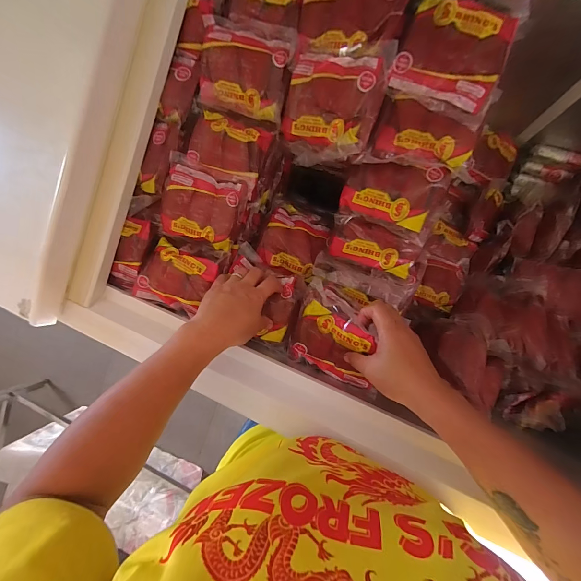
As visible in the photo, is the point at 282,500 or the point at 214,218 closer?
the point at 282,500

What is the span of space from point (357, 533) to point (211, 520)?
0.295ft

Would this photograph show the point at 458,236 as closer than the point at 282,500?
No

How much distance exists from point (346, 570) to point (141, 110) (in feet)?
1.74

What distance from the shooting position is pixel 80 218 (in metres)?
0.41

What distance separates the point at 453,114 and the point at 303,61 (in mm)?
206

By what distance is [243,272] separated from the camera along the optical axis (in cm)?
41.2

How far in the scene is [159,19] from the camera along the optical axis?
1.284 ft

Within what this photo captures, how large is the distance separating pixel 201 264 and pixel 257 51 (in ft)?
1.00

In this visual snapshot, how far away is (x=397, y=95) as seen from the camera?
1.308ft

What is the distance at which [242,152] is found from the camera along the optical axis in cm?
42.6

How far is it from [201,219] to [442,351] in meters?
0.46

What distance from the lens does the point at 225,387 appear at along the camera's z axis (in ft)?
1.29

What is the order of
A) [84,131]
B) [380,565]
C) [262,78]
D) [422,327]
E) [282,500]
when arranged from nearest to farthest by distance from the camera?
1. [380,565]
2. [282,500]
3. [84,131]
4. [262,78]
5. [422,327]

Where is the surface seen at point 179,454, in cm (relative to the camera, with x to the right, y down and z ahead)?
(-58.5, 85.7, 153.9)

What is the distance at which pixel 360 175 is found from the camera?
440 millimetres

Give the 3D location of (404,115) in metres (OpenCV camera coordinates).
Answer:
(0.149, -0.230, 0.401)

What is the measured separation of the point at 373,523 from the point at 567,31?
0.68 meters

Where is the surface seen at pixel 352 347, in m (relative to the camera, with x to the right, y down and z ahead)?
(0.077, 0.072, 0.383)

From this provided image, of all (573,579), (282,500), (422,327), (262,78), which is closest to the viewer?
(282,500)

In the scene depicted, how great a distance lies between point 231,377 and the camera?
1.311ft

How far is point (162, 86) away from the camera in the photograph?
1.381 ft

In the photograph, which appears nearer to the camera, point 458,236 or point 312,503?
point 312,503
